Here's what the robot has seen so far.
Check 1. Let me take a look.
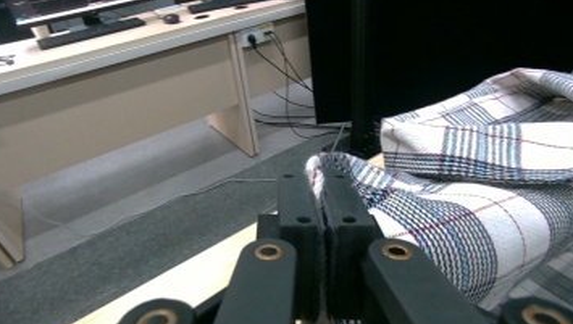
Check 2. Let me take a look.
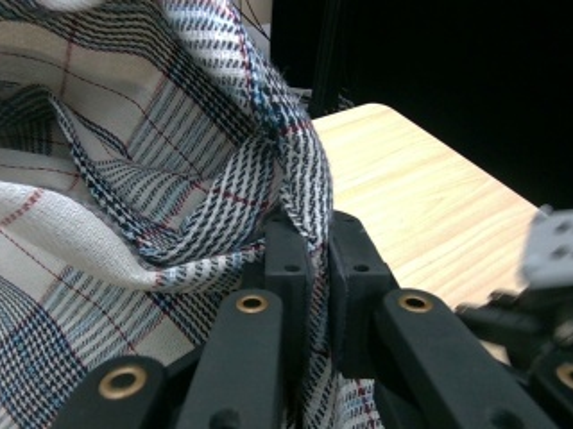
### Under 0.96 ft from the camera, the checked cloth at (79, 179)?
yes

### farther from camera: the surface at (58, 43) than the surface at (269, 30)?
no

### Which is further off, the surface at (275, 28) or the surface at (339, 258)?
the surface at (275, 28)

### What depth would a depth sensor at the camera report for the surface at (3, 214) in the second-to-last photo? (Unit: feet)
4.9 ft

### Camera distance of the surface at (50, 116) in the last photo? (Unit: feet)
0.5 ft

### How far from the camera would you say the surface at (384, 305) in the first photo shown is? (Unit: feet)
0.2 ft

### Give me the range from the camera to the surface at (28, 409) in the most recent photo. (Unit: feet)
0.4 ft

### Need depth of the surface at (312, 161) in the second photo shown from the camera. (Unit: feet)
0.3 ft

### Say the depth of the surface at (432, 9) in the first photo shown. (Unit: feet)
4.3 ft

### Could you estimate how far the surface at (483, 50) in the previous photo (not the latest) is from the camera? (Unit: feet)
4.0 ft

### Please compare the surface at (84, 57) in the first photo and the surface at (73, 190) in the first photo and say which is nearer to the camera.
the surface at (84, 57) in the first photo

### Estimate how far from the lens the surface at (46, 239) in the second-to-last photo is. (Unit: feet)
5.1 ft

